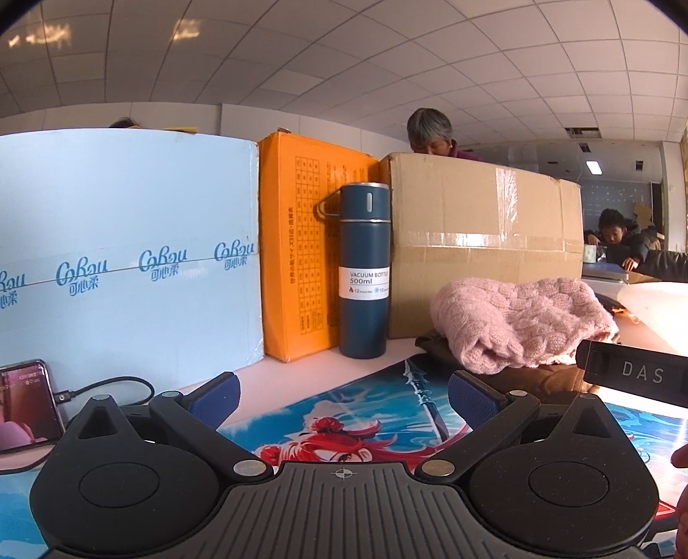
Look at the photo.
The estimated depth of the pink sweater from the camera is 317mm.
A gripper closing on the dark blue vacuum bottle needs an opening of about 63mm.
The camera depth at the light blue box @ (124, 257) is 249mm.
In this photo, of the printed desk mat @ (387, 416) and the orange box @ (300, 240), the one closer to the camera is the printed desk mat.
